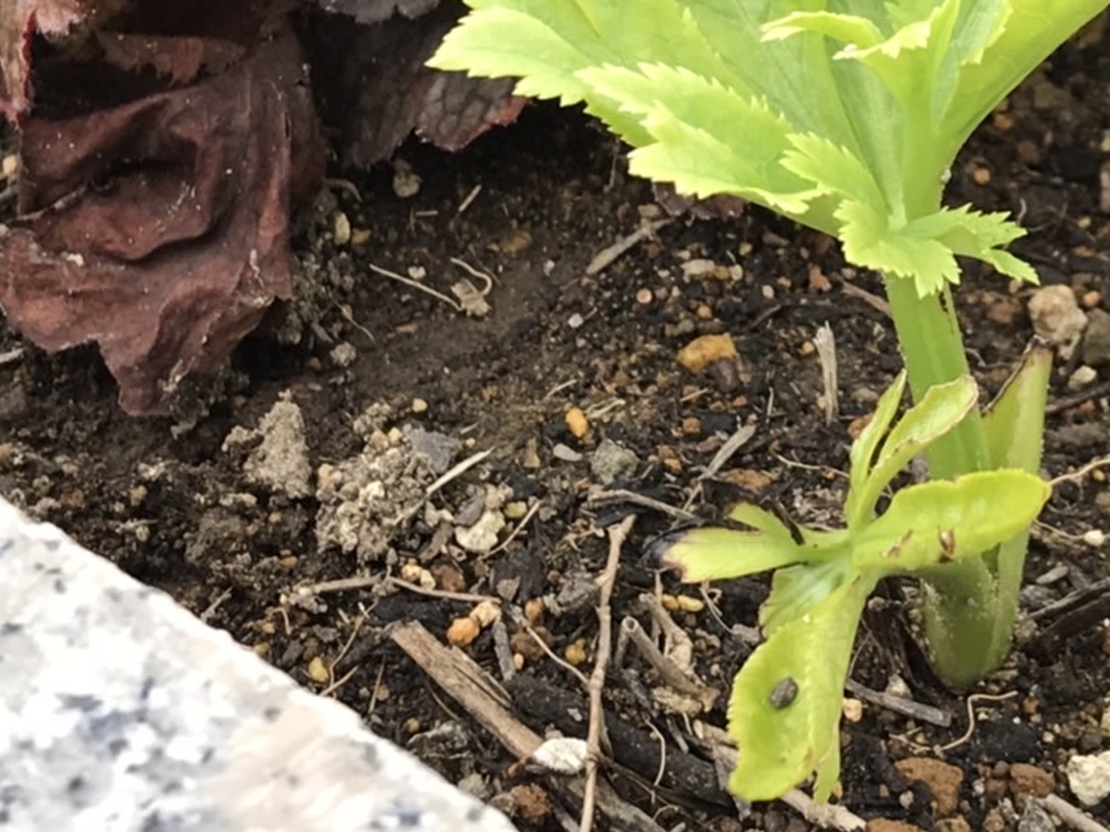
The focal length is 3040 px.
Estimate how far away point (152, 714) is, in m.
0.30
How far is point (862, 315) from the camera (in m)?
0.44
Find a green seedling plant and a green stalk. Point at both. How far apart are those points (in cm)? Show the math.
Green seedling plant: at (862, 43), depth ≈ 33.3 cm
Green stalk: at (966, 583), depth ≈ 37.0 cm
Offset across the image ≈ 6.6 cm
Depth offset = 37.0 - 33.3 = 3.7 cm
Total distance = sqrt(offset across the image^2 + depth offset^2) = sqrt(6.6^2 + 3.7^2) = 7.6 cm
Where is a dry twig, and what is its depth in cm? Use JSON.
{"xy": [600, 690], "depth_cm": 38.8}
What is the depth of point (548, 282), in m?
0.45
